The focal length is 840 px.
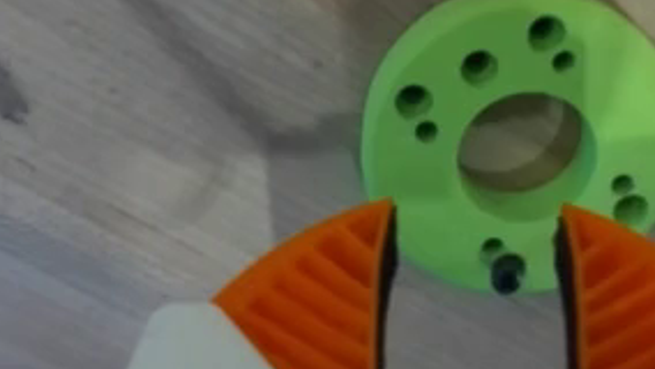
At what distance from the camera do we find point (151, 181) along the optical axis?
25.0cm

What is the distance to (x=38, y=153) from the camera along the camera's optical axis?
0.247 meters

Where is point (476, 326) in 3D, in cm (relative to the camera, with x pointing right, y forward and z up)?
(4.8, 26.8, -4.6)

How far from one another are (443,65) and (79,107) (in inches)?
3.95

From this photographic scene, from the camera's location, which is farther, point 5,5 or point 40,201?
point 40,201

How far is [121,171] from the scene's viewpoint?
0.817ft

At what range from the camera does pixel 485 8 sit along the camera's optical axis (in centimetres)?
20.6

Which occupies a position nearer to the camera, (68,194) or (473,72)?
(473,72)

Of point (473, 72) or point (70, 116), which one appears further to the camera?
point (70, 116)

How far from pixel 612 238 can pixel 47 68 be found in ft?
0.514

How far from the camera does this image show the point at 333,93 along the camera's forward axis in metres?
0.236

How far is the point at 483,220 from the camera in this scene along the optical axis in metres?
0.232

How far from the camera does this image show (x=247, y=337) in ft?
0.439

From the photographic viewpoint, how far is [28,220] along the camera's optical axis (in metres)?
0.257

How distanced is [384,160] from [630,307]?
0.101 m

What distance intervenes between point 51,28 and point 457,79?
0.106 meters

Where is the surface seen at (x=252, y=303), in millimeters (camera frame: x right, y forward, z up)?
(-12, 143, -20)
